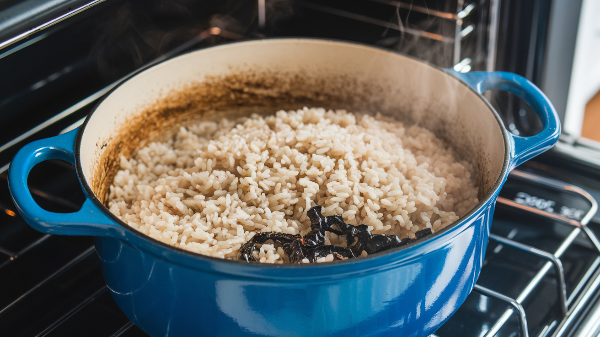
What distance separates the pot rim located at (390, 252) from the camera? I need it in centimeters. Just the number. 41.7
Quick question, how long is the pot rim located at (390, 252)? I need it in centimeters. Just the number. 24.2
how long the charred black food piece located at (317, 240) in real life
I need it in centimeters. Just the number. 12.3
